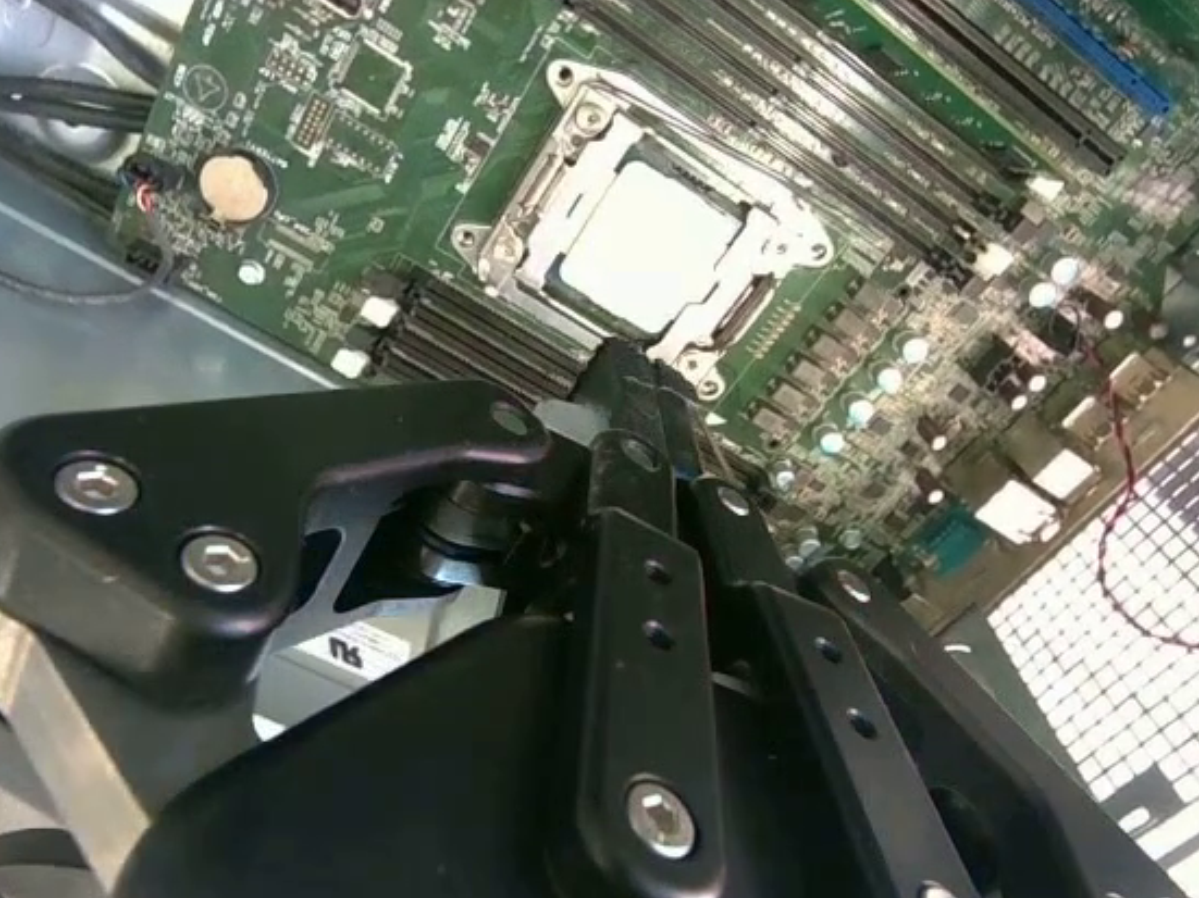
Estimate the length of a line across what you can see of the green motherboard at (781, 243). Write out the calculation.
True span ≈ 31.6 cm
Edge pixels: (175, 243), (1189, 243)
Span in pixels = 1189 − 175 = 1014 px
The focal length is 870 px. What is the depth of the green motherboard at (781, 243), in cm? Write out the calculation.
Depth = focal length × true span ÷ span in pixels = 870 × 31.6 ÷ 1014 = 27.1 cm
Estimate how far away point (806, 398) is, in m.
0.293
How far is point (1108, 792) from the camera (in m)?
0.227
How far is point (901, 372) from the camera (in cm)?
28.7
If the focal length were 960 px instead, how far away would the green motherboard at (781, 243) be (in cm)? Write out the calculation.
Depth = focal length × true span ÷ span in pixels = 960 × 31.6 ÷ 1014 = 29.9 cm
